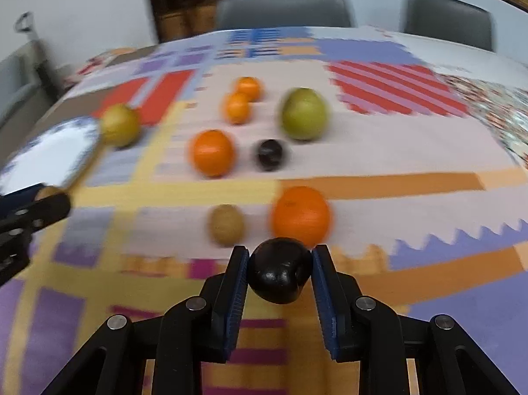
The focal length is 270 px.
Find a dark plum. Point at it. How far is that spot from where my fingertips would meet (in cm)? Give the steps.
Where the fingertips would meet: pixel (282, 255), depth ≈ 12.9 cm
Dark plum: pixel (280, 270), depth ≈ 10.4 cm
Forward = object depth − fingertip depth = 10.4 − 12.9 = -2.5 cm
Right of the fingertips ≈ -0.1 cm
Down from the fingertips ≈ -0.1 cm
Total distance = √(forward² + right² + down²) = √((-2.5)² + (-0.1)² + (-0.1)²) = 2.5 cm
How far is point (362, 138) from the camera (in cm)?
25.1
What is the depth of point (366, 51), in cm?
44.5
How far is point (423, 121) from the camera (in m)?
0.27
